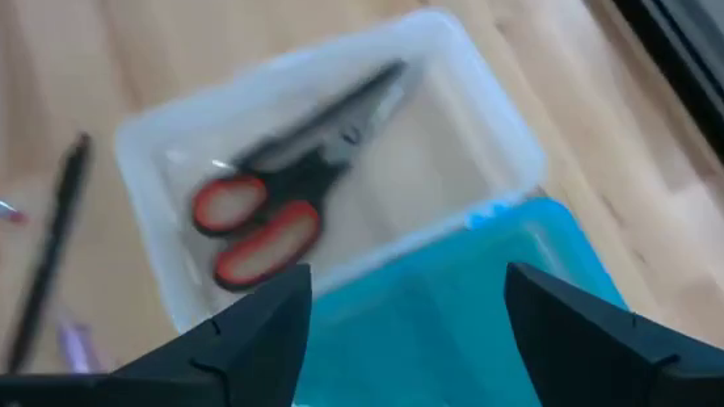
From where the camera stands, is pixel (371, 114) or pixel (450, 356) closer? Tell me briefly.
Of pixel (371, 114) and pixel (450, 356), the camera is closer to pixel (450, 356).

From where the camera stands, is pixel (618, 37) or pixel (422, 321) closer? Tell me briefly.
Of pixel (618, 37) and pixel (422, 321), the camera is closer to pixel (422, 321).

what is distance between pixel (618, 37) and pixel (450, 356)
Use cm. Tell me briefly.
The distance of pixel (618, 37) from pixel (450, 356) is about 25.7 cm.

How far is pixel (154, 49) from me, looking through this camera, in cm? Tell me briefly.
Pixel (154, 49) has a depth from the camera of 28.9 cm.

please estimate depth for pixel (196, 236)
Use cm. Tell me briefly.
The camera sees pixel (196, 236) at a depth of 25.4 cm.

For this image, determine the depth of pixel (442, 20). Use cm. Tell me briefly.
Seen from the camera, pixel (442, 20) lies at a depth of 27.7 cm.

